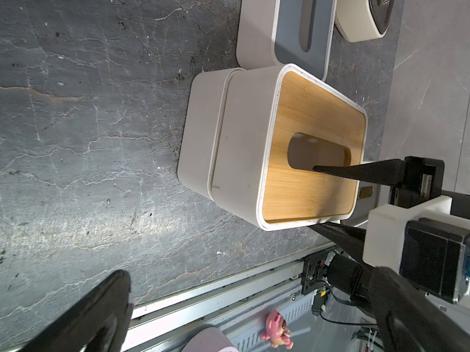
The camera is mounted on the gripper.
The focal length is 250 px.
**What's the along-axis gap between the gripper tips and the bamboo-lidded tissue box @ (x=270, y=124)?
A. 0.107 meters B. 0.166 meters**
A. 0.107 meters

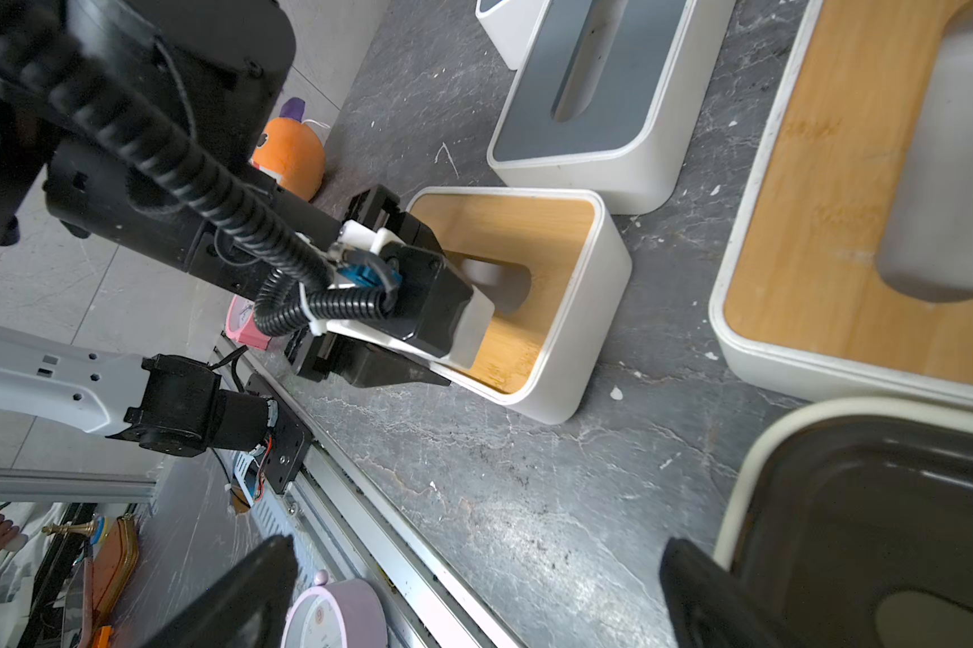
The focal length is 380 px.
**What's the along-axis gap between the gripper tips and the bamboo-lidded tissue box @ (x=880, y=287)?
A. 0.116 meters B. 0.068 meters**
B. 0.068 meters

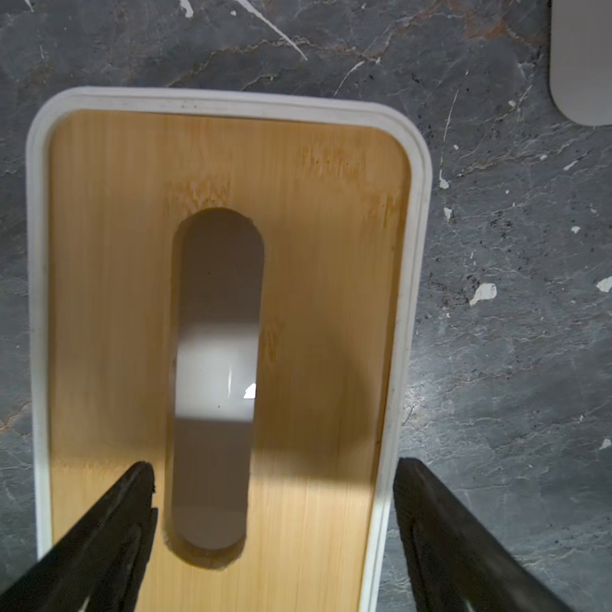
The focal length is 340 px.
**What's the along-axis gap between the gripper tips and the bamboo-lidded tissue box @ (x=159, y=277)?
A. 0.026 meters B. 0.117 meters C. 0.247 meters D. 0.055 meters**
A. 0.026 meters

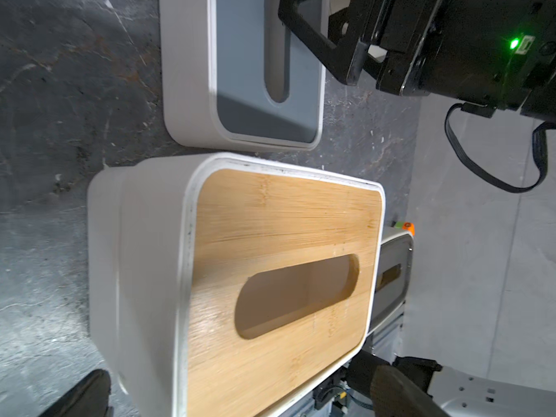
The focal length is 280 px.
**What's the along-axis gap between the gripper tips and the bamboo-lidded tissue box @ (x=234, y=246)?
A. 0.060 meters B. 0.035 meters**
B. 0.035 meters

